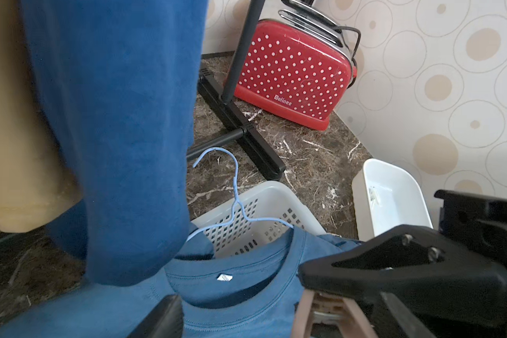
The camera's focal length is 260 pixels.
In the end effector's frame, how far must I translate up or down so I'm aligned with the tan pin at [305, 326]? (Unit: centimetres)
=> 2.0 down
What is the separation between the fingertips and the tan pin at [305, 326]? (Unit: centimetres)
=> 2.4
